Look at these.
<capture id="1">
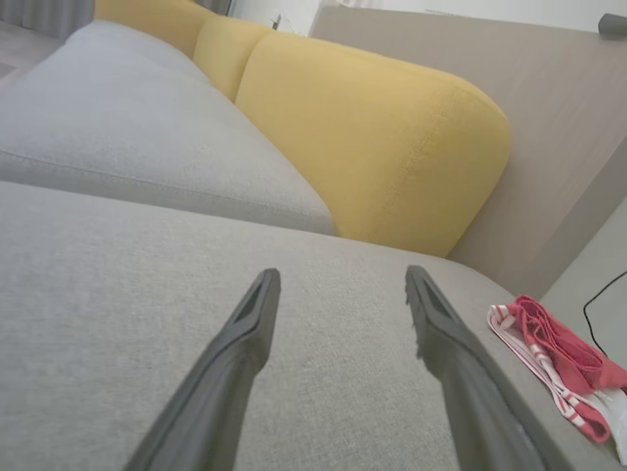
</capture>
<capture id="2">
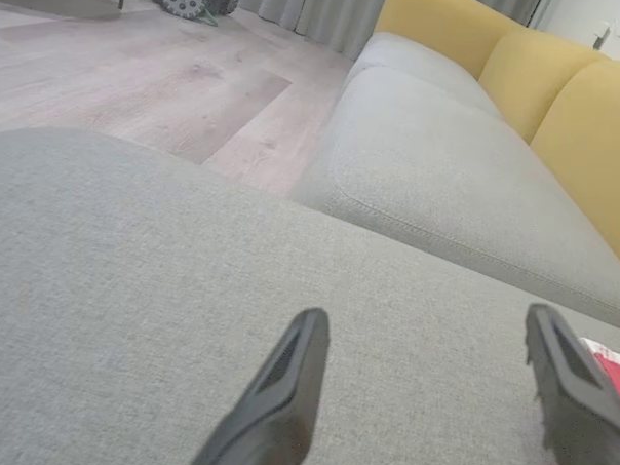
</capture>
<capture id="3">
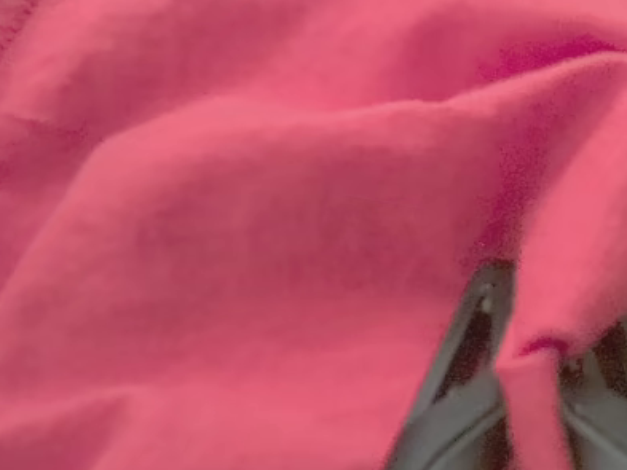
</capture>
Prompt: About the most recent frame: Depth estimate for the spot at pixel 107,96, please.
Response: Estimated at 0.144 meters.

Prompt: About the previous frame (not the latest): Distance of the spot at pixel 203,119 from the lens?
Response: The camera is 1.636 meters from the spot at pixel 203,119.

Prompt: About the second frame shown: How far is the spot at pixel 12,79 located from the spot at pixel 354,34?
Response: Looks like 2.588 meters.

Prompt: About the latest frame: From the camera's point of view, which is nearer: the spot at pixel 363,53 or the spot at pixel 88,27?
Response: The spot at pixel 363,53.

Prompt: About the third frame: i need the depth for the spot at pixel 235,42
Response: 0.137 meters or so.

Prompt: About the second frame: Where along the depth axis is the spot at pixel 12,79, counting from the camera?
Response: Approximately 1.414 meters.

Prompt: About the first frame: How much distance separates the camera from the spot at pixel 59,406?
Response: Roughly 0.134 meters from the viewpoint.

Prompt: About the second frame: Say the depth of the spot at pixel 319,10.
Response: The camera is 3.561 meters from the spot at pixel 319,10.

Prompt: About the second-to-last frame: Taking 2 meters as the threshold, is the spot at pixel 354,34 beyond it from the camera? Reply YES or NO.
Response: YES

